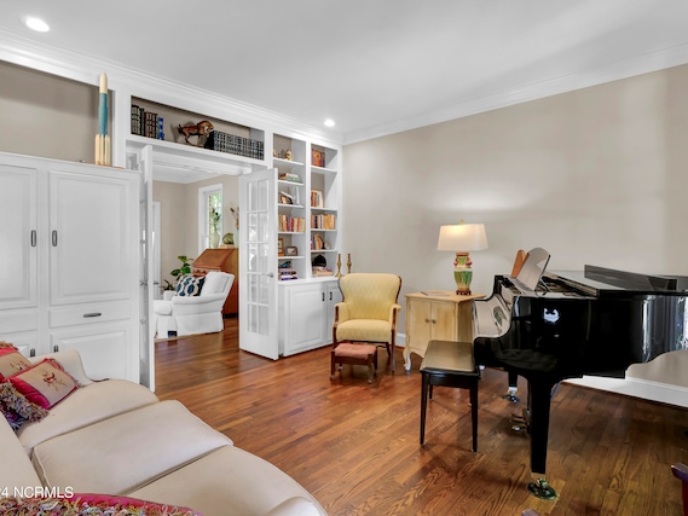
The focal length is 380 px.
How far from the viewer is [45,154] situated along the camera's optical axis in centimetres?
291

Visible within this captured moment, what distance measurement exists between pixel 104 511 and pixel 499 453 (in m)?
2.19

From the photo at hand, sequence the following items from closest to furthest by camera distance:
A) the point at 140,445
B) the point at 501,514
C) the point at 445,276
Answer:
the point at 140,445
the point at 501,514
the point at 445,276

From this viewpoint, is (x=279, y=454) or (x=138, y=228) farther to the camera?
(x=138, y=228)

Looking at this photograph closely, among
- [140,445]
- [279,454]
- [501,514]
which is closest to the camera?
[140,445]

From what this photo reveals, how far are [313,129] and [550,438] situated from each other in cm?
402

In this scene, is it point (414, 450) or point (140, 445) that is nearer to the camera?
point (140, 445)

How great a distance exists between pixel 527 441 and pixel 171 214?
7.79 meters

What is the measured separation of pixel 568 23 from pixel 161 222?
299 inches

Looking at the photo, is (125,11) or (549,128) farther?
(549,128)

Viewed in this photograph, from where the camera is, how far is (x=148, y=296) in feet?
9.97

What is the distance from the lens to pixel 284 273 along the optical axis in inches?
176

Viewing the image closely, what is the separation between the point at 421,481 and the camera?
1941 mm

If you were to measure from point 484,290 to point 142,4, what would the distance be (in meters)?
3.64

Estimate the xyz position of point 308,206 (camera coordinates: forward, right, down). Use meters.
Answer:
(4.69, -0.43, -0.65)

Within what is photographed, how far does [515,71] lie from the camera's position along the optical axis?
10.6 feet

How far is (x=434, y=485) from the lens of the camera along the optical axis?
1.91m

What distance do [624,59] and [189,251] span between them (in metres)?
7.81

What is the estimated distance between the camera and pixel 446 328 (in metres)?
3.50

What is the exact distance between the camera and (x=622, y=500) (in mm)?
1766

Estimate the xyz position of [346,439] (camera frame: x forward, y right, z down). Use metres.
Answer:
(2.38, 0.02, 1.15)

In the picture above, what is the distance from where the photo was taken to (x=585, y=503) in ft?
5.75

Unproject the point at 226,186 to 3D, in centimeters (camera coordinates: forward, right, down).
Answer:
(750, -231, -141)
